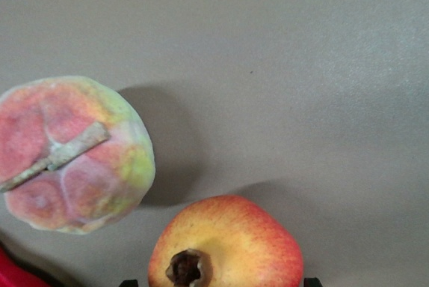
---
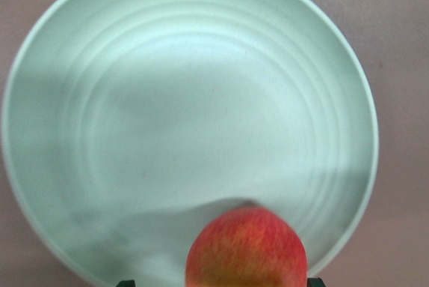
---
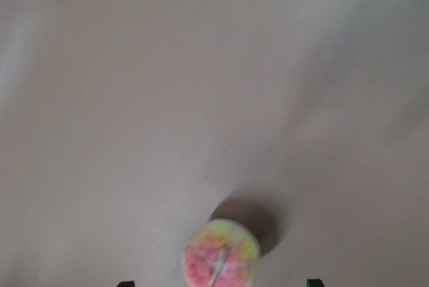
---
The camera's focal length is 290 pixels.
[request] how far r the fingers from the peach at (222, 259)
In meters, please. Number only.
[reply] 0.105
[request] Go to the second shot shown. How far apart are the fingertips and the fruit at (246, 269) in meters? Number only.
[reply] 0.021
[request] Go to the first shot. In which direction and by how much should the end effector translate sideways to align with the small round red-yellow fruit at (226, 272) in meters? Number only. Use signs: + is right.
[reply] 0.004
